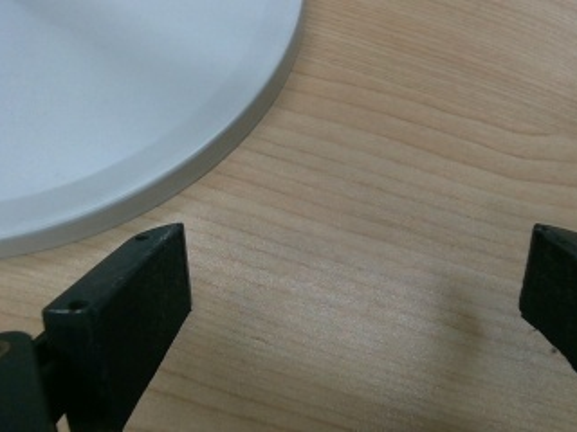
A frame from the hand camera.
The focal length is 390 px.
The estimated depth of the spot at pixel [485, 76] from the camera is 136 millimetres.
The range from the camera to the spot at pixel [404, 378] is 100 millimetres.
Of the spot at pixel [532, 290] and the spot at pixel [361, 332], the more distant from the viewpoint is the spot at pixel [361, 332].
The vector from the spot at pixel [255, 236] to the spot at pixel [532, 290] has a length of 73 millimetres.
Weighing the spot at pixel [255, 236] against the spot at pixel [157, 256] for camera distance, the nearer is the spot at pixel [157, 256].
